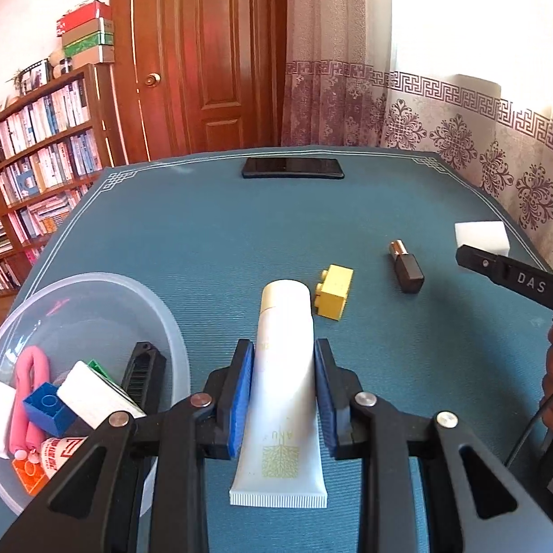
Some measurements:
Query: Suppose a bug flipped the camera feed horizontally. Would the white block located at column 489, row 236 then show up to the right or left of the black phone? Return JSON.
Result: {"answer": "left"}
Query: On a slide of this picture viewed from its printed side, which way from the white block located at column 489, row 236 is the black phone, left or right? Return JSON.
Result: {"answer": "left"}
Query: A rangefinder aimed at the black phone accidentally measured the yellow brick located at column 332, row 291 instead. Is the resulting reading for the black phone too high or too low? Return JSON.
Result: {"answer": "too low"}
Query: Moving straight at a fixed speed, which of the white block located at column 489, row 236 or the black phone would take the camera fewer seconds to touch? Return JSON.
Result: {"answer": "the white block"}
